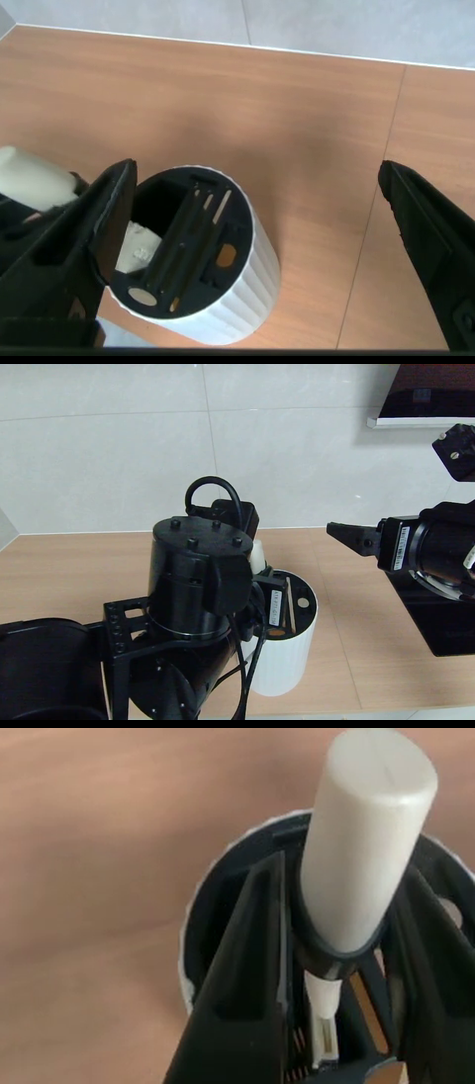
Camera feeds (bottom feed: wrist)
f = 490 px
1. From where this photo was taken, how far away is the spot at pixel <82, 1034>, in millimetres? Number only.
382
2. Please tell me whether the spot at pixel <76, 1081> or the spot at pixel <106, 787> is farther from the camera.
spot at pixel <106, 787>
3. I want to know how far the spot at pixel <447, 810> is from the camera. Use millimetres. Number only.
461
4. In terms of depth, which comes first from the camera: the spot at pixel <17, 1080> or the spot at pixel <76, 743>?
spot at pixel <17, 1080>
